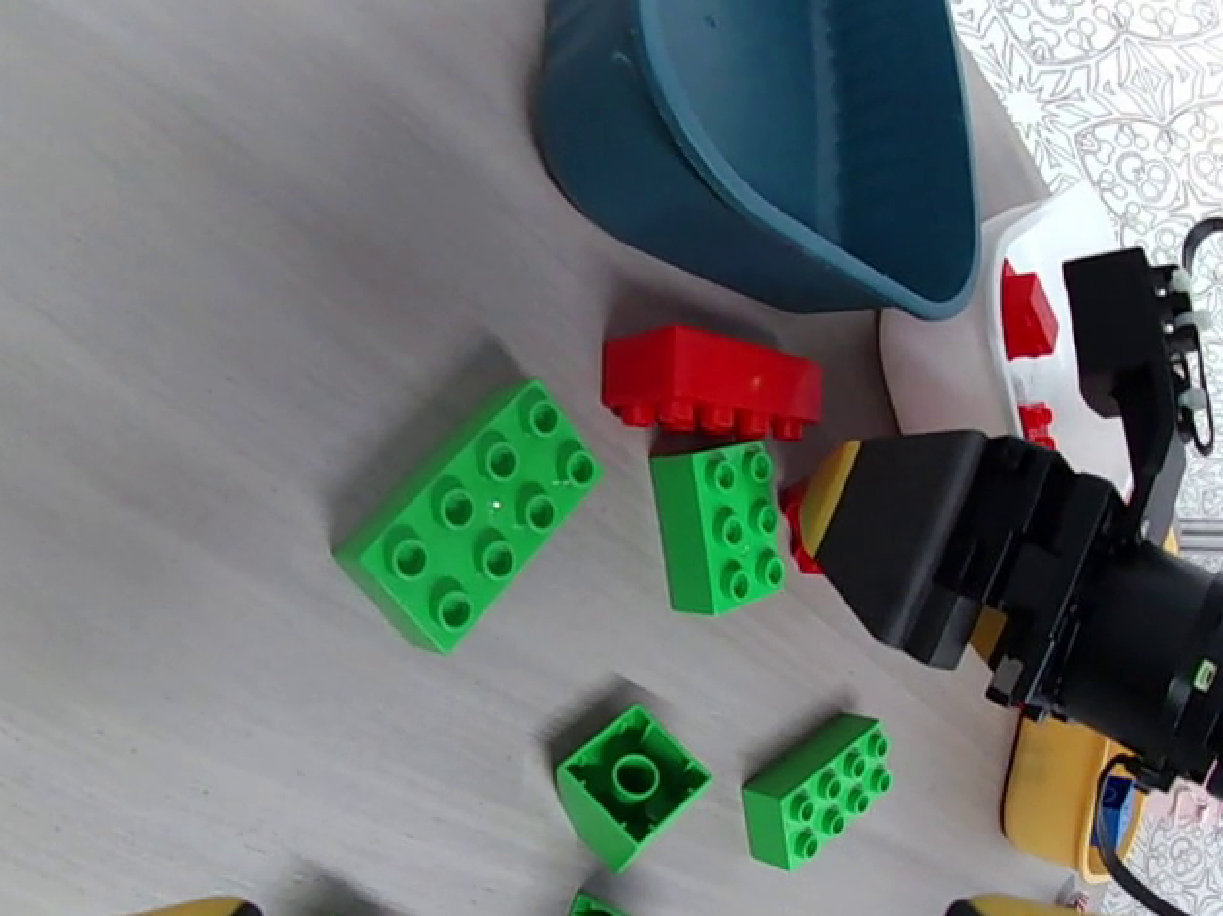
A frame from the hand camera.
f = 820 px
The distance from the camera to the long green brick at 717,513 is 23.8 centimetres.
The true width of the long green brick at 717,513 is 3.8 centimetres.
